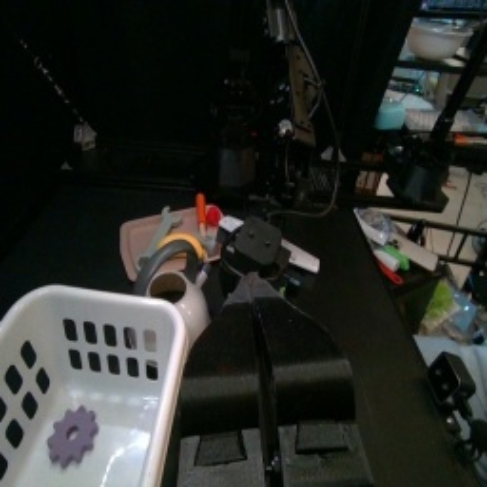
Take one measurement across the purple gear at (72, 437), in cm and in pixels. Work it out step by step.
Physical size ≈ 4.2 cm
Opposite edges: (58, 423), (85, 450)
Size in pixels = √((85 − 58)² + (450 − 423)²) = 38 px
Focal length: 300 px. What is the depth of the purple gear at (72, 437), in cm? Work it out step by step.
Depth = focal length × physical size ÷ size in pixels = 300 × 4.2 ÷ 38 = 33.2 cm
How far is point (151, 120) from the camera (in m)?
0.850
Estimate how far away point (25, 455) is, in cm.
32.7
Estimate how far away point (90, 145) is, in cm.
83.2
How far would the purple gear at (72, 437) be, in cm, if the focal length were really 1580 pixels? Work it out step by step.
Depth = focal length × physical size ÷ size in pixels = 1580 × 4.2 ÷ 38 = 174.6 cm
